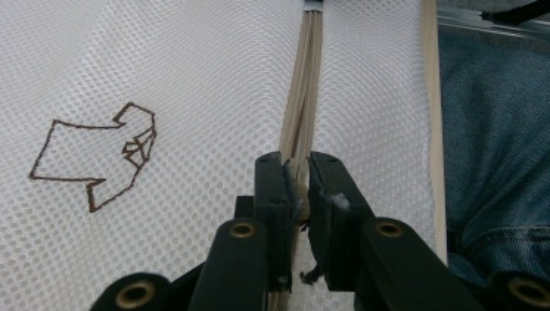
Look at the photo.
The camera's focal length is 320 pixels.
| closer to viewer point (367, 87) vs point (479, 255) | Point (367, 87). |
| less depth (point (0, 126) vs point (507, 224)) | Point (0, 126). |
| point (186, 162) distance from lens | 0.163 meters. |
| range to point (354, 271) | 0.078 meters. |
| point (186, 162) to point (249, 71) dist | 0.067 meters. |
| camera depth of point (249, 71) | 0.190 meters. |
